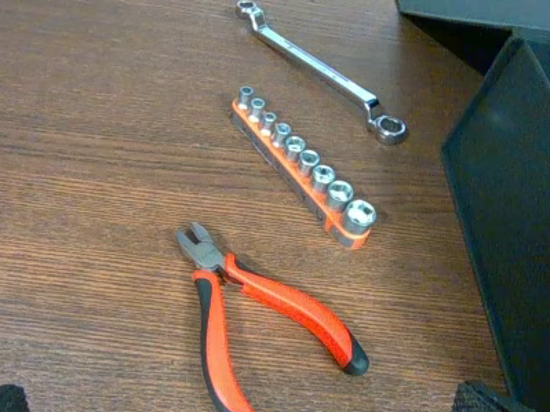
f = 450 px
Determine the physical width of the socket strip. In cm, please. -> 2.2 centimetres
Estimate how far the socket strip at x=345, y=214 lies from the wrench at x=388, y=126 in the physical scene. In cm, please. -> 9.5 centimetres
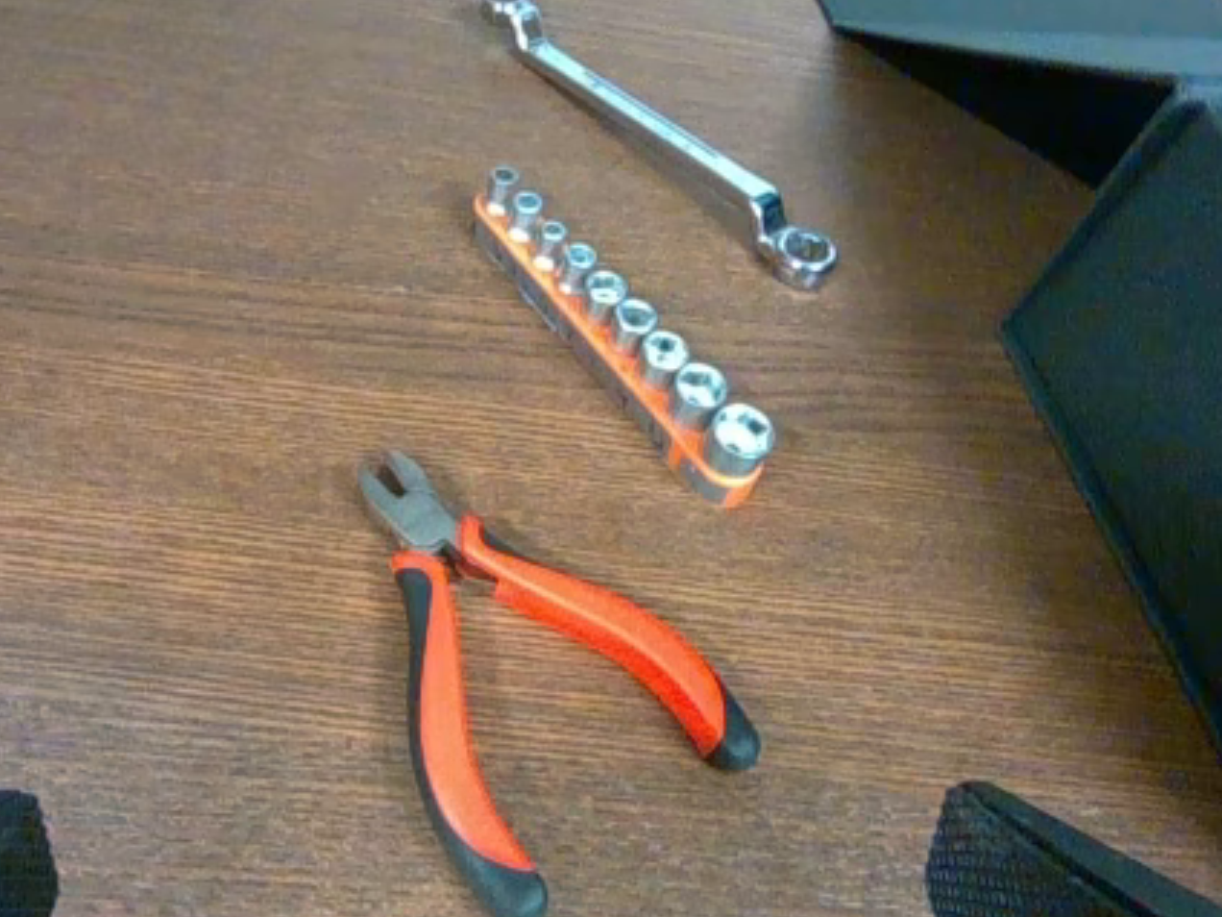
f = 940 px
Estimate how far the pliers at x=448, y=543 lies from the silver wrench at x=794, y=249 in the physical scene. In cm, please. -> 15.4 centimetres
